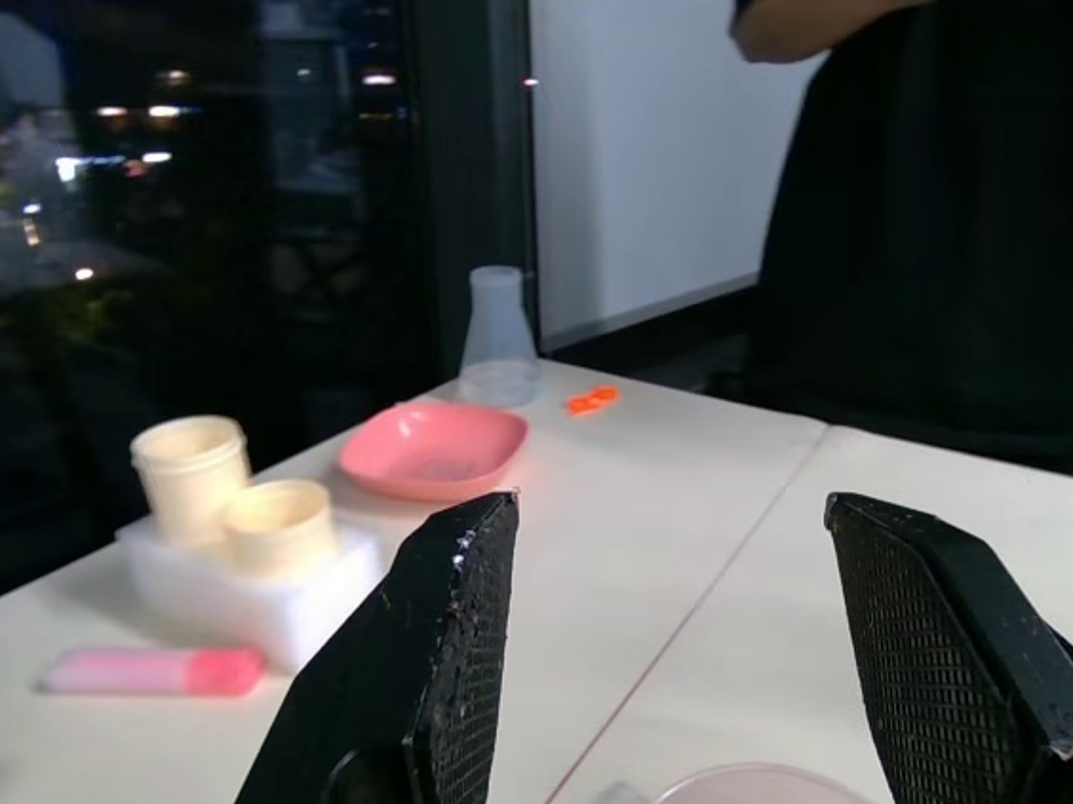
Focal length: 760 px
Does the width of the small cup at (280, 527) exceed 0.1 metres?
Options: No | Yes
No
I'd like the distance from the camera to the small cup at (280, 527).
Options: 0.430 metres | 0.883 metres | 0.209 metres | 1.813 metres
0.430 metres
